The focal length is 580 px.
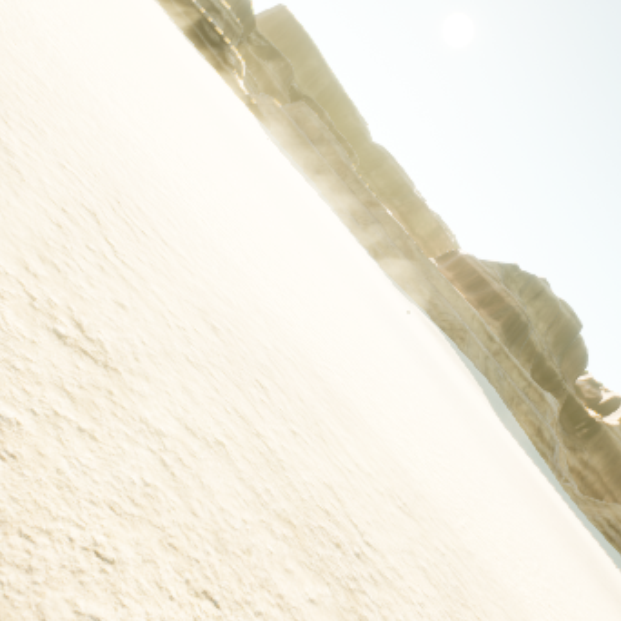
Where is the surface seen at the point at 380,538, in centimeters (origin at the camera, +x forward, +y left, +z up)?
(639, -81, -244)

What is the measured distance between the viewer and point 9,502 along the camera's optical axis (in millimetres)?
2919

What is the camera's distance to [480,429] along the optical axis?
31225 mm

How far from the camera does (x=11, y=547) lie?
9.04 ft

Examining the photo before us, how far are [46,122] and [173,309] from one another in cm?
281

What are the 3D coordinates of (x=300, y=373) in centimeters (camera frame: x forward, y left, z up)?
(850, 6, -87)

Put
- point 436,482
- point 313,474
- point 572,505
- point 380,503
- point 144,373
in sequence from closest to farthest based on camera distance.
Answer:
point 144,373, point 313,474, point 380,503, point 436,482, point 572,505

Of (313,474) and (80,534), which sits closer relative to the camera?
(80,534)

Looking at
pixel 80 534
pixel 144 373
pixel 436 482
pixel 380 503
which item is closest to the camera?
pixel 80 534

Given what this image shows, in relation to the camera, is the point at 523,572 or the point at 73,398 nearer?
the point at 73,398

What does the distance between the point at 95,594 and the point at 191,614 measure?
60 centimetres

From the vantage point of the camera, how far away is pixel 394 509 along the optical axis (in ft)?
24.9

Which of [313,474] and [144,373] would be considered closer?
[144,373]

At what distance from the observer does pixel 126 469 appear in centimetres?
374

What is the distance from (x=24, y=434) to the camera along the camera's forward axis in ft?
10.8

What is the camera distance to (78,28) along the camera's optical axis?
1381 centimetres

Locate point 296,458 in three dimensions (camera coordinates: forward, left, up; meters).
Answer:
(6.07, 0.07, -1.47)

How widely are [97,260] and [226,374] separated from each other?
1.60 m

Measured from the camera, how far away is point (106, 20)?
1933 centimetres

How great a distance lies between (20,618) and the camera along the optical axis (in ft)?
8.40

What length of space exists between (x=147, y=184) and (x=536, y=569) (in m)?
12.1

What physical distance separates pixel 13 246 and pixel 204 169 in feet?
33.9

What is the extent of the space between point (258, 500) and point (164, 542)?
132 centimetres
